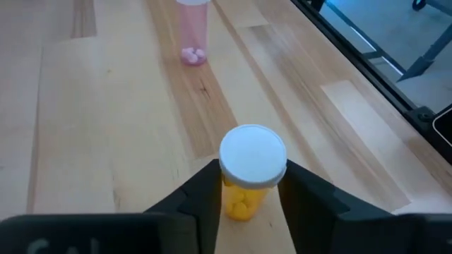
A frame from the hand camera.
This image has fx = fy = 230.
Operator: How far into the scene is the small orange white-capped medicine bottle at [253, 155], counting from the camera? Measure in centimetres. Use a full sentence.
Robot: The small orange white-capped medicine bottle at [253, 155] has a depth from the camera of 8.7 cm.
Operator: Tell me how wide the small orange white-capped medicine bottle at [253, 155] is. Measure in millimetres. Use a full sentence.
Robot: The span of the small orange white-capped medicine bottle at [253, 155] from edge to edge is 23 mm.
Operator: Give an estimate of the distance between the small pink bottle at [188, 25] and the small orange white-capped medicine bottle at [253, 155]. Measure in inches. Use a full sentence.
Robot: The estimated distance from the small orange white-capped medicine bottle at [253, 155] to the small pink bottle at [188, 25] is 5.2 in.
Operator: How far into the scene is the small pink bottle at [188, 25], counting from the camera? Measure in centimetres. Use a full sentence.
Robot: In this image, the depth of the small pink bottle at [188, 25] is roughly 17.6 cm.
